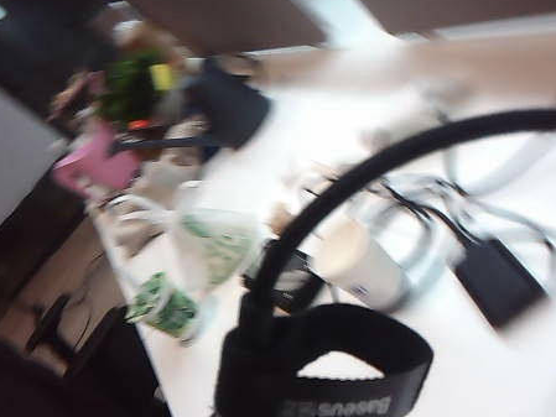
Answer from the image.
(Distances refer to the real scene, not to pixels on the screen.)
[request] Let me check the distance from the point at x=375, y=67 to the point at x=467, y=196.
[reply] 453 mm.
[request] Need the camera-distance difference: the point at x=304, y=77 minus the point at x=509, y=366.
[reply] 789 mm.
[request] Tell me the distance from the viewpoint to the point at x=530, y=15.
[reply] 674 mm.
